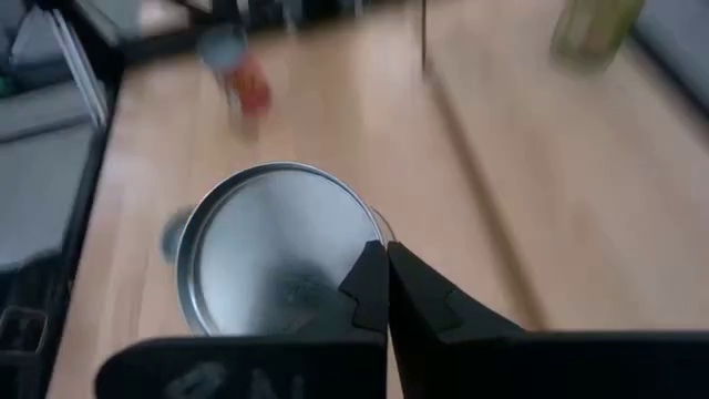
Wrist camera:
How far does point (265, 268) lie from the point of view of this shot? about 13.0 centimetres
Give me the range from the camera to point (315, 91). about 50.0 centimetres
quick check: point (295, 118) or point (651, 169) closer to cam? point (651, 169)
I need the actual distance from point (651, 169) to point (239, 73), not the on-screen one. about 44.6 centimetres
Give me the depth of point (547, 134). about 35.4 centimetres
